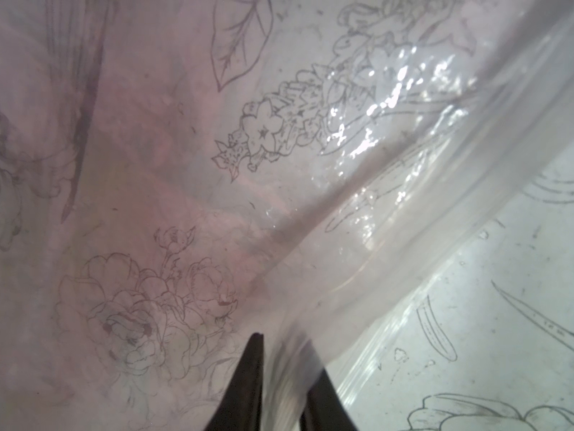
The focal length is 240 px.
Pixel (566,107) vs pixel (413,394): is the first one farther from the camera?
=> no
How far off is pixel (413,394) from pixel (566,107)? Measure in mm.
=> 131
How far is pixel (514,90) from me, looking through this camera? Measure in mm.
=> 88
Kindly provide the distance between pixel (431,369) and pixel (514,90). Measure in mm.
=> 117
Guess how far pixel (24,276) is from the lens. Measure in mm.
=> 153
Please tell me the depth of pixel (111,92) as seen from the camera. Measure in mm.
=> 115
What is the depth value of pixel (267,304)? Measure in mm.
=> 127
